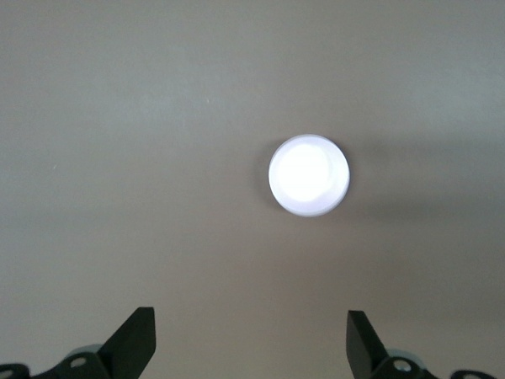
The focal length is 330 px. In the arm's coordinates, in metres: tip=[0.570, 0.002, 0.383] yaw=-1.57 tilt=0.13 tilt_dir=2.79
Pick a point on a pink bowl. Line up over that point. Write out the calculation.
Pink bowl: pixel (308, 175)
Going straight down, the gripper lands at: (275, 197)
Gap right in the picture: about 0.053 m
Gap up in the picture: about 0.034 m
Picture right, in the arm's axes = (cos(yaw), sin(yaw)) = (cos(-1.57), sin(-1.57)) = (0.001, -1.000)
Picture up, in the arm's axes = (-sin(yaw), cos(yaw)) = (1.000, 0.001)
Move = gap right * picture right + gap up * picture up = 0.053 * (0.001, -1.000) + 0.034 * (1.000, 0.001) = (0.034, -0.053) m
Goal = tip + move = (0.570, 0.002) + (0.034, -0.053) = (0.604, -0.051) m
Length of the move = sqrt(0.034^2 + (-0.053)^2) = 0.063 m
Lined up before moving (within 0.02 m)? 0.063 >= 0.02, so no
